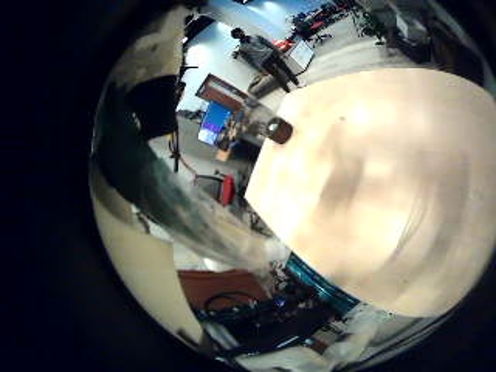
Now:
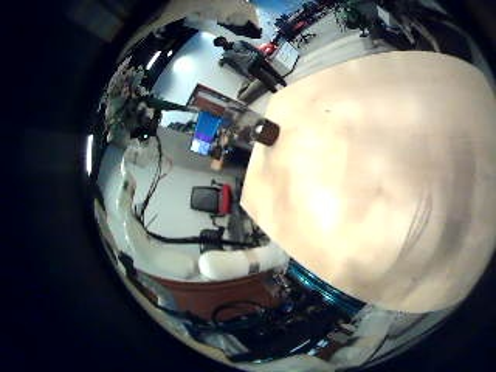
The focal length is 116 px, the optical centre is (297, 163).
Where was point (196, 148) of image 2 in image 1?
[203, 137]
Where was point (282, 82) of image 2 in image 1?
[294, 80]
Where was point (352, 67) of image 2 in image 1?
[368, 77]
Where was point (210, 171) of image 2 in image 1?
[215, 161]
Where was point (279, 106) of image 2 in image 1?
[293, 106]
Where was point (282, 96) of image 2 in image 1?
[297, 97]
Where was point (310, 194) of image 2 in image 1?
[317, 194]
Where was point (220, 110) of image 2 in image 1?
[231, 102]
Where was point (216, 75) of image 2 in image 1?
[228, 66]
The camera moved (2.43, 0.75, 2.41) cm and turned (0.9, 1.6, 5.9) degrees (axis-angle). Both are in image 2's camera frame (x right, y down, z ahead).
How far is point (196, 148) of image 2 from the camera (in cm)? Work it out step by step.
Match in image 1: (203, 137)
Lens distortion: too large to triangulate
Depth by eye ≈ 148.7 cm
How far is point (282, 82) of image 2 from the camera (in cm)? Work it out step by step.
Match in image 1: (294, 80)
Lens distortion: too large to triangulate
Depth by eye ≈ 190.7 cm
